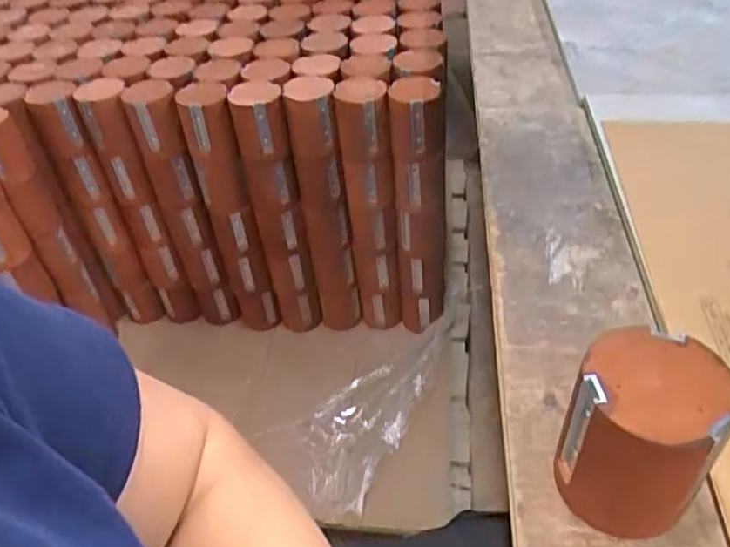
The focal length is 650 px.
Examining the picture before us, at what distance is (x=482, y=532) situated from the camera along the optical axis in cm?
47.6

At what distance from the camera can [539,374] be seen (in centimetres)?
45.0

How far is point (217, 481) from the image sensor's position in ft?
0.91

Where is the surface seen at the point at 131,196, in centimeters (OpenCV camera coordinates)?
(-36.8, -12.1, 102.5)

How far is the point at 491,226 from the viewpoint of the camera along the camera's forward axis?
557 mm

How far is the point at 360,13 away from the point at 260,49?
145 millimetres

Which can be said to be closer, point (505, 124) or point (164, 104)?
point (505, 124)

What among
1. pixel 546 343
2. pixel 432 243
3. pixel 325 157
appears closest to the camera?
pixel 546 343

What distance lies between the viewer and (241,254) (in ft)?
3.49

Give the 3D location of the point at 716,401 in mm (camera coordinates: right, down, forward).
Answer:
(176, 64, 320)

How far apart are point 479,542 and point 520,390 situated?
0.392ft

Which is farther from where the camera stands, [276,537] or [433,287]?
[433,287]

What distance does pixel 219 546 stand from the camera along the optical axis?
257mm

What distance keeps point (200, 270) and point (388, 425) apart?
0.41 metres

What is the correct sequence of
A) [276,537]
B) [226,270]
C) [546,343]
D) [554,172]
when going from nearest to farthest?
[276,537] < [546,343] < [554,172] < [226,270]

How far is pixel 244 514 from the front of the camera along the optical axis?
0.27 m

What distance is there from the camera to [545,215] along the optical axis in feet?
1.83

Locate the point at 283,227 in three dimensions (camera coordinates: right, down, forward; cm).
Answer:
(-12.7, -7.1, 101.0)

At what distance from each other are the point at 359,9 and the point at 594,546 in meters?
0.72

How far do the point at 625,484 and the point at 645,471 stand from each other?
0.02m

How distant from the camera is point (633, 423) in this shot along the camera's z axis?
1.033 ft

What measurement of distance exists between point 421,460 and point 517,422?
603 millimetres

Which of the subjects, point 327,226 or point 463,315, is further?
point 463,315
